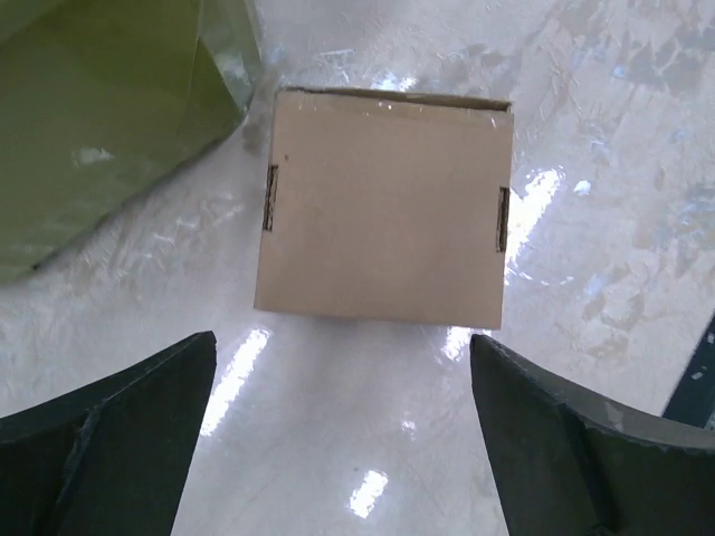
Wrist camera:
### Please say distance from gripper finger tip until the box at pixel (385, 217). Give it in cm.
7.0 cm.

